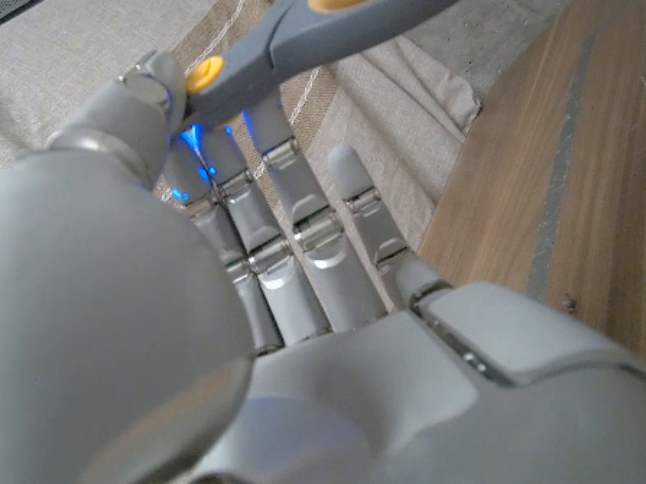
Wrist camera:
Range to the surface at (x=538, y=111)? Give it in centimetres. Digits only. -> 50.8
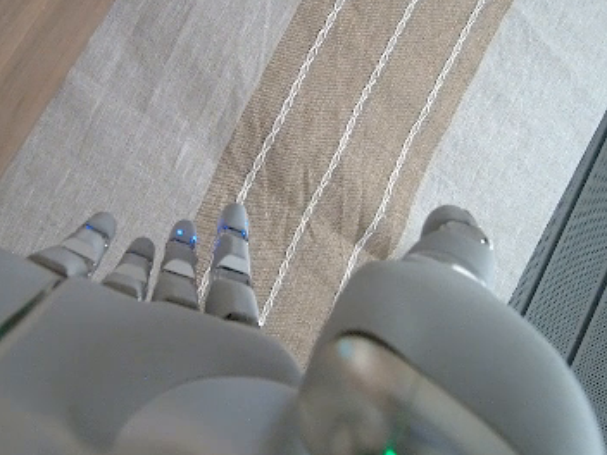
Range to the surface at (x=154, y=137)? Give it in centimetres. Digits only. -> 51.7
